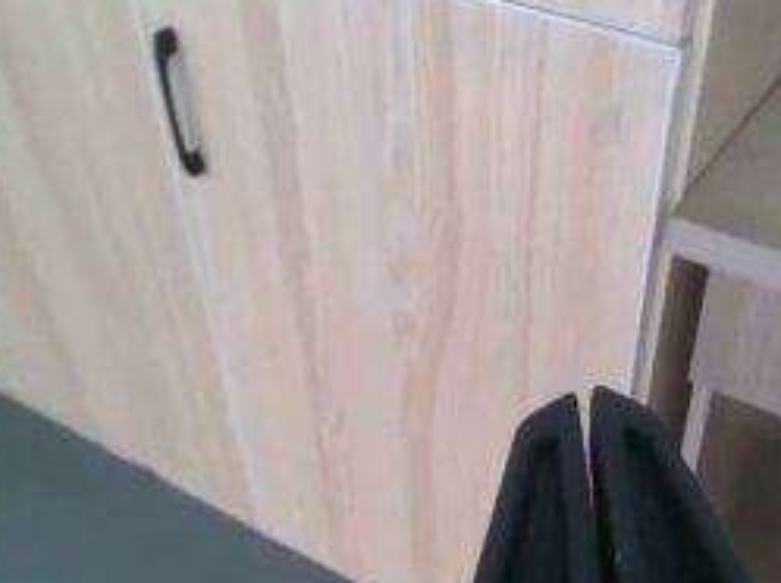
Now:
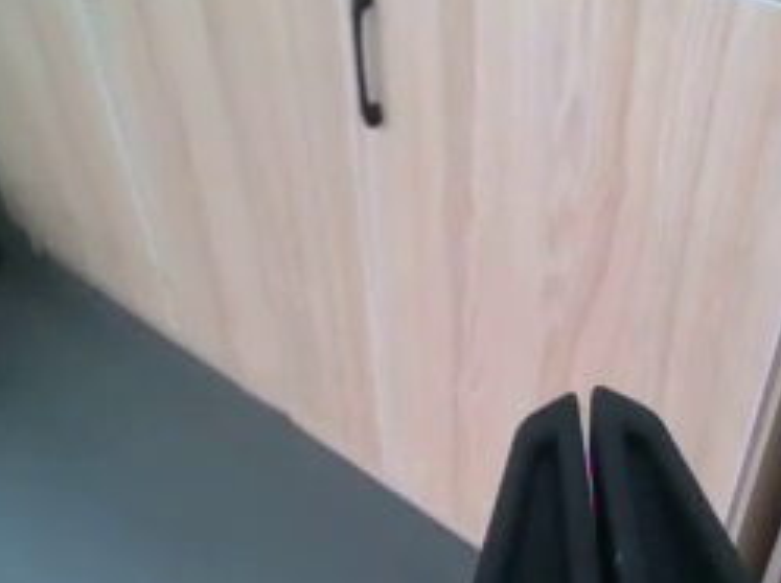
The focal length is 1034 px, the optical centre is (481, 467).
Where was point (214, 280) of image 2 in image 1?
[55, 342]
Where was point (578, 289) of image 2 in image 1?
[429, 326]
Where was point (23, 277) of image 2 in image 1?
out of view
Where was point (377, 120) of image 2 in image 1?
[199, 168]
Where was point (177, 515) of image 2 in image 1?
out of view
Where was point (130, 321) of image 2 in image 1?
out of view
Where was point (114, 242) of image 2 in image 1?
out of view
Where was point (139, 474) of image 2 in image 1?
out of view
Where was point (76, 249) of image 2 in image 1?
out of view
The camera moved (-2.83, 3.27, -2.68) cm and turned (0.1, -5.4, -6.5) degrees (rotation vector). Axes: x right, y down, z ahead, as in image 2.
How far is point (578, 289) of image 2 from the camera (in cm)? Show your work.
Same point in image 1: (429, 326)
Lens distortion: small
Without the rotation = (429, 326) rotated by (-0.1, 5.4, 6.5) degrees = (543, 328)
Parallax in y = 328 - 289 = 39 px
Pixels from centre = 328 - 467 = -139 px
Depth = (focal length × move down - pixels from centre × move ahead) / parallax = (1034 × 3.27 - (-139) × (-2.68)) / 39 = (3381.18 - 372.52) / 39 = 3008.66 / 39 = 77.1 cm
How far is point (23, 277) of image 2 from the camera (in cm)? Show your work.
Same point in image 1: out of view, so can't triangulate
Estimated depth ≈ 137.2 cm
